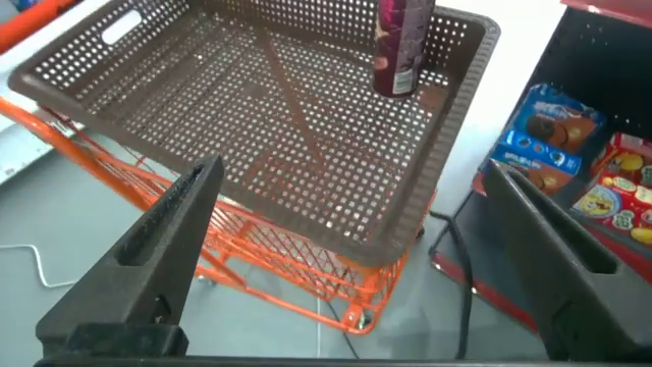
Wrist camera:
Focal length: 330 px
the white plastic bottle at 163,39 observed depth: Not visible
brown basket in view: Yes
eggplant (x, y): No eggplant in view
